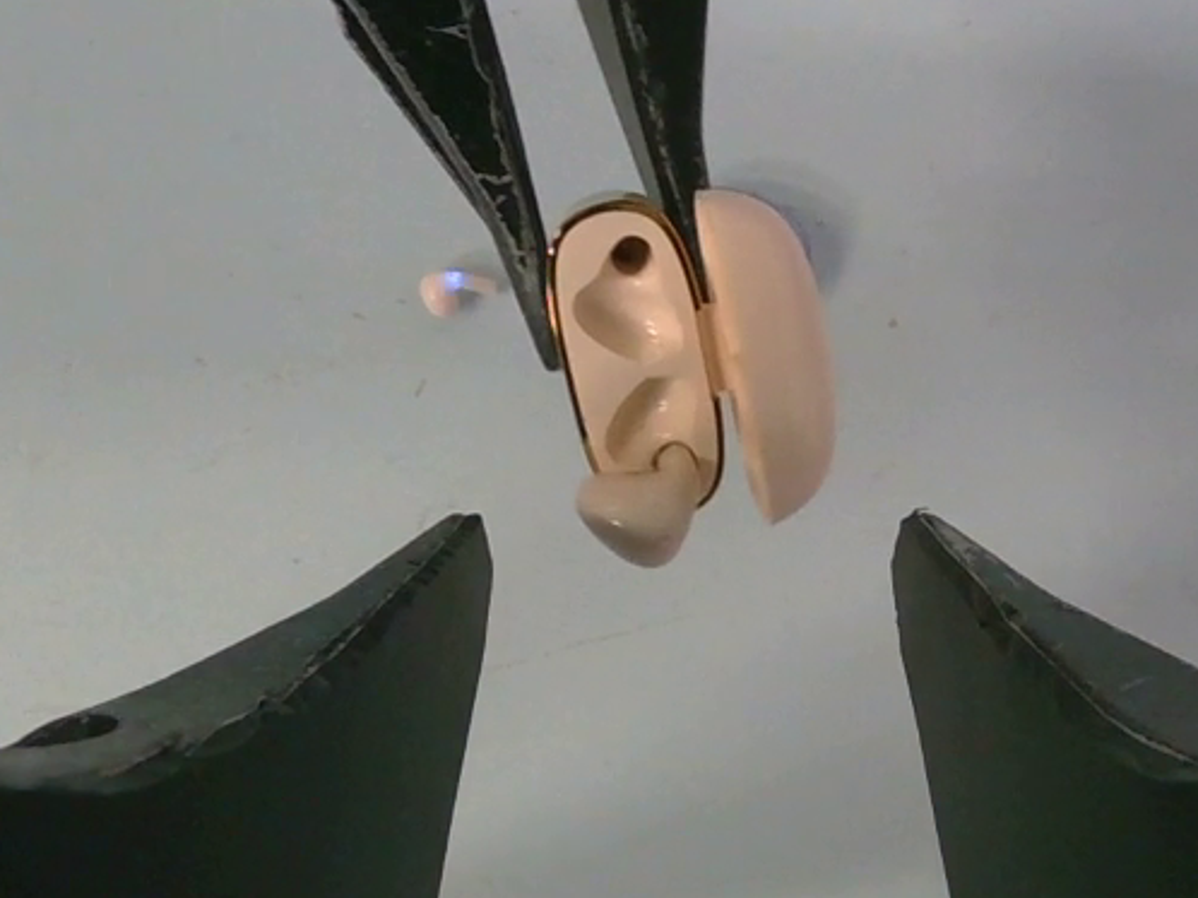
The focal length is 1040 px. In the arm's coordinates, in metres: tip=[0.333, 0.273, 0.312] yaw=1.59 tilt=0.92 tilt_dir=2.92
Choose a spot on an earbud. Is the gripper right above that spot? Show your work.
Earbud: pixel (641, 516)
Going straight down, the gripper lands at: (677, 530)
Error right in the image: about -0.006 m
Error up in the image: about 0.002 m
Image right, in the arm's axes = (cos(yaw), sin(yaw)) = (cos(1.59), sin(1.59)) = (-0.019, 1.000)
Image up, in the arm's axes = (-sin(yaw), cos(yaw)) = (-1.000, -0.019)
Move = error right * image right + error up * image up = -0.006 * (-0.019, 1.000) + 0.002 * (-1.000, -0.019) = (-0.002, -0.006) m
Goal = tip + move = (0.333, 0.273) + (-0.002, -0.006) = (0.331, 0.267) m
Length of the move = sqrt((-0.002)^2 + (-0.006)^2) = 0.006 m
Lined up (within 0.02 m)? 0.006 < 0.02, so yes
